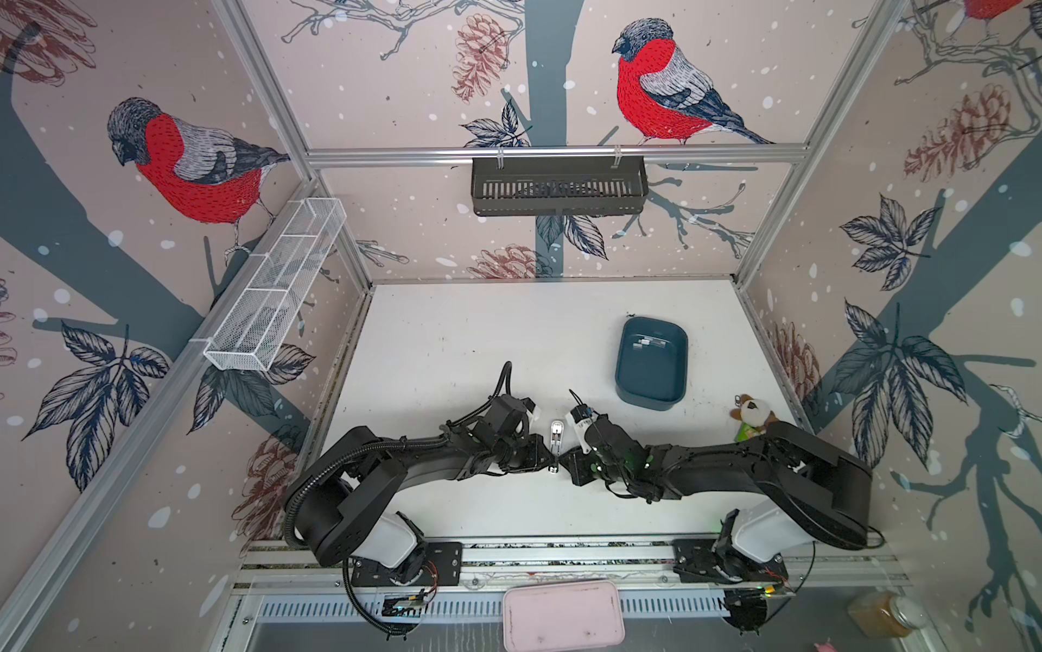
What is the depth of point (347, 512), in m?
0.44
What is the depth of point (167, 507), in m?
0.61
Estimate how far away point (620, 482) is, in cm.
72.1
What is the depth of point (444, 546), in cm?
76.6
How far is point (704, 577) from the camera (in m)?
0.73
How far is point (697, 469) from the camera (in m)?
0.57
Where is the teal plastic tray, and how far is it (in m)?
(652, 354), 1.060 m
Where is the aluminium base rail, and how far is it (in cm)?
(665, 578), 73.0 cm
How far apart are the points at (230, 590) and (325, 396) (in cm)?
42.7
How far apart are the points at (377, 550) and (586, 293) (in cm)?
86.6
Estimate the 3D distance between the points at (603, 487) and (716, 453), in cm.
33.5
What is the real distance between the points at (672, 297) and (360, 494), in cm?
100.4
